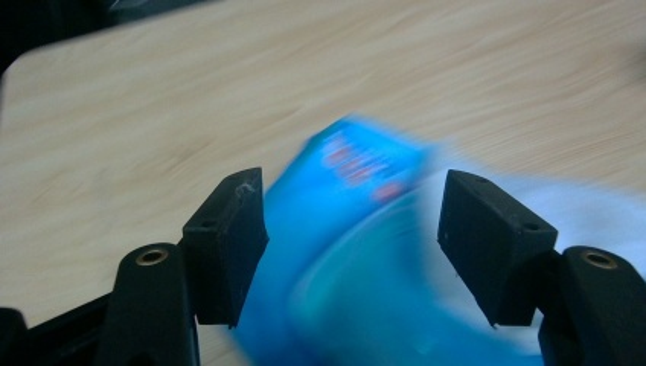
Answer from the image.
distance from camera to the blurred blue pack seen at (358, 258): 20 cm
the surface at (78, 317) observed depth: 6 cm
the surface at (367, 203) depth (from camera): 21 cm
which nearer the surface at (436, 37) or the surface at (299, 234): the surface at (299, 234)
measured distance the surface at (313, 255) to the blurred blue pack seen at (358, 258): 3 cm
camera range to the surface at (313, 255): 20 cm
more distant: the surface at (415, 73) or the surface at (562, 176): the surface at (415, 73)
